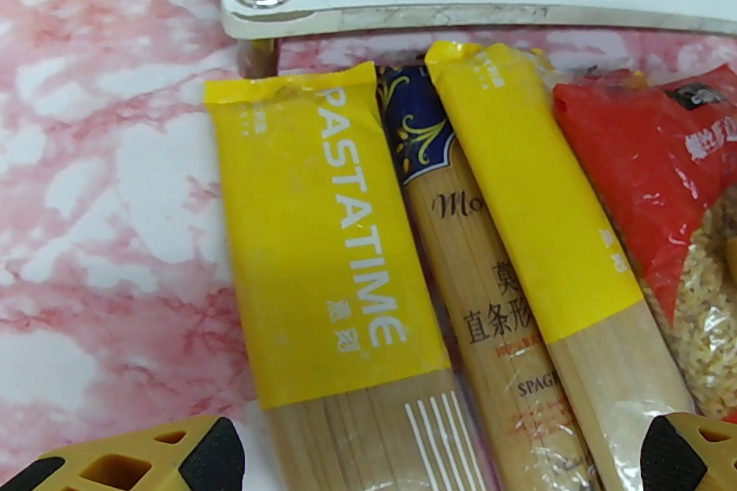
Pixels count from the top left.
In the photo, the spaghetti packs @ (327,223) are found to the left of the gripper.
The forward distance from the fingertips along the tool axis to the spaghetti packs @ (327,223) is 13.7 centimetres.
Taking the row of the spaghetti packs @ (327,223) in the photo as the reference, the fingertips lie below it.
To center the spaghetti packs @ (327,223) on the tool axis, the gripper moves 3.7 centimetres to the left and 3.5 centimetres down.
